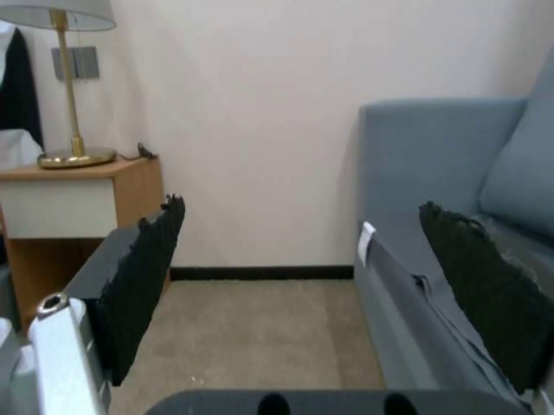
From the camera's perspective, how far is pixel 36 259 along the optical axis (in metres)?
0.992

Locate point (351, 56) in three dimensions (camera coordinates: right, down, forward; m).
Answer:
(0.284, -0.445, 1.081)

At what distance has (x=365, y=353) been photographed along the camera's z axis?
884 millimetres

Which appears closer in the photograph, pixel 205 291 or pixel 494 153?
pixel 494 153

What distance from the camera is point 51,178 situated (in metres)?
0.861

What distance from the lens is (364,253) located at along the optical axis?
2.748ft

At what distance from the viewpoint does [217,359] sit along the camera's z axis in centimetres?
87.3

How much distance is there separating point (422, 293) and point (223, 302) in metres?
0.787

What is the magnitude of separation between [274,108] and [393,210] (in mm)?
543

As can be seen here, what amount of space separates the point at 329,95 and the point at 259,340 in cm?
74.1

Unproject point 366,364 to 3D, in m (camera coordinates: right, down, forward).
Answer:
(0.267, 0.353, 0.845)

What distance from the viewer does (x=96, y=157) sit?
0.951 m

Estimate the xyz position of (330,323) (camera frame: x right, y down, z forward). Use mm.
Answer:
(190, 307, 1002)

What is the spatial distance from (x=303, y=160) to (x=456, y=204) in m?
0.568

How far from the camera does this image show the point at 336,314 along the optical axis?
1.050 meters

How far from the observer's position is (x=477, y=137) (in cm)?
94.0

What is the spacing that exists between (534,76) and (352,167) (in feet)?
2.356

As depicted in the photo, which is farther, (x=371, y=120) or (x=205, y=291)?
(x=205, y=291)

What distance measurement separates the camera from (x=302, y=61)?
109.3cm

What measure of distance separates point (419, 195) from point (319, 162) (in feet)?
1.265
